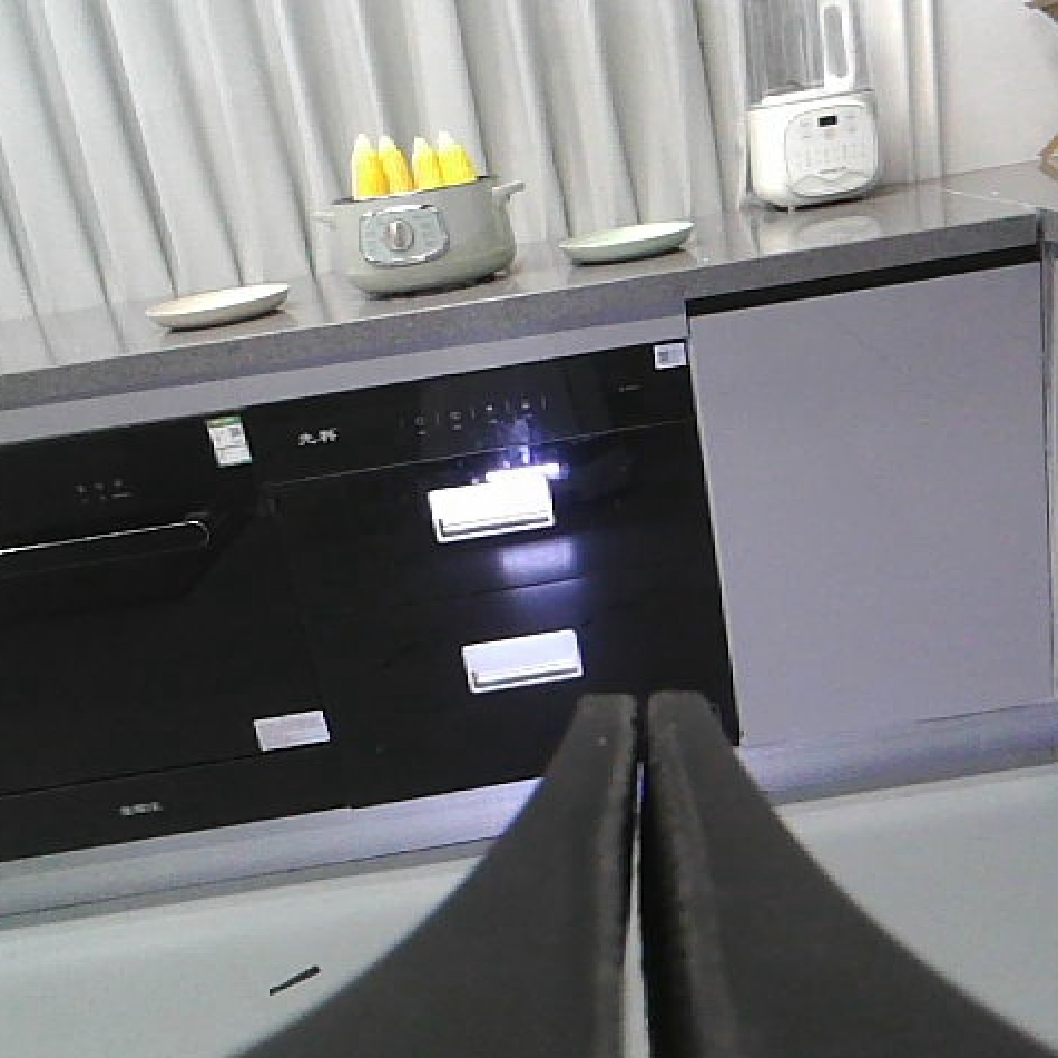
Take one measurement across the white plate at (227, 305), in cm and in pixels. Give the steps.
Real size ~ 17.8 cm
Opposite edges: (151, 317), (283, 297)
Size in the image = sqrt((283 - 151)**2 + (317 - 297)**2) = 134 px
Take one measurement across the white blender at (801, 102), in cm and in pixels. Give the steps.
Real size ~ 20.1 cm
Opposite edges: (748, 105), (873, 99)
Size in the image = sqrt((873 - 748)**2 + (105 - 99)**2) = 125 px
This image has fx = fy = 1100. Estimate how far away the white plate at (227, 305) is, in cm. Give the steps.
Distance from the camera = focal length * real size / size in the image = 1100 * 17.8 / 134 = 146.1 cm
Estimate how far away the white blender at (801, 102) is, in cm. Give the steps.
Distance from the camera = focal length * real size / size in the image = 1100 * 20.1 / 125 = 176.9 cm
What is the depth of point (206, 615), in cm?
155.0
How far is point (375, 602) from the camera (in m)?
1.559
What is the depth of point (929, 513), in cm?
154.3
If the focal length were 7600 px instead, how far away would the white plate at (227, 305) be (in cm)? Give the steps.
Distance from the camera = focal length * real size / size in the image = 7600 * 17.8 / 134 = 1009.6 cm
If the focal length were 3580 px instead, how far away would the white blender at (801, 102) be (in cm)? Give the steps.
Distance from the camera = focal length * real size / size in the image = 3580 * 20.1 / 125 = 575.7 cm
